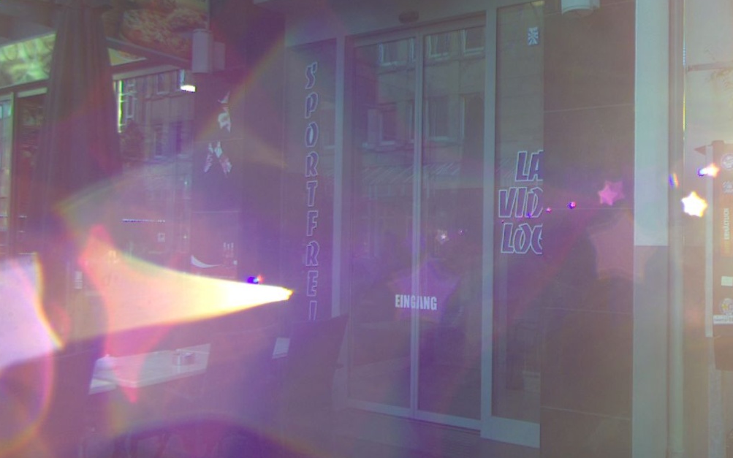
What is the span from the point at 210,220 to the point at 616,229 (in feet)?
10.4

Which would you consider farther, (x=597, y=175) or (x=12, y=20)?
(x=12, y=20)

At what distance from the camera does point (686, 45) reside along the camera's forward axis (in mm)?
3846

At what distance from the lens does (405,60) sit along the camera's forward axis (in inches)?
270

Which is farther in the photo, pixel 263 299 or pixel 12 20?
pixel 12 20

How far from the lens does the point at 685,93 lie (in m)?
3.83

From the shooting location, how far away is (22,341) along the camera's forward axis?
5.31m

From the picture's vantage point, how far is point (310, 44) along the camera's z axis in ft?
19.0

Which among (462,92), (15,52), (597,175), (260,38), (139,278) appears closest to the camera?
(597,175)

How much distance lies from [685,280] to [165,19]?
3884 millimetres

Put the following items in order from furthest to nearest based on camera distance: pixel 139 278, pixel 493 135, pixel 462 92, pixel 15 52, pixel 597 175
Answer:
pixel 139 278
pixel 15 52
pixel 462 92
pixel 493 135
pixel 597 175

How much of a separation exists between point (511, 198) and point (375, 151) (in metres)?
2.55

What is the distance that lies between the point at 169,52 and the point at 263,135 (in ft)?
2.75

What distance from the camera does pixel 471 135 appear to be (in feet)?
22.9

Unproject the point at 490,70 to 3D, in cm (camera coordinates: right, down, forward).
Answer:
(78, -96, 448)

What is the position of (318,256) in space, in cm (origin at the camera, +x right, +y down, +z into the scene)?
(-34, 20, 558)

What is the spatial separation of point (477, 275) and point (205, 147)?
2.84 meters

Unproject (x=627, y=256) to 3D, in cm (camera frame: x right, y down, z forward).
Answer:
(131, 13, 350)

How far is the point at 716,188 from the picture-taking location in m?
3.72

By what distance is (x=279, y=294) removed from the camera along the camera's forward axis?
18.5 ft

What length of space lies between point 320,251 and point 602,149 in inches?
99.8

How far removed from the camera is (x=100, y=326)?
4732 mm
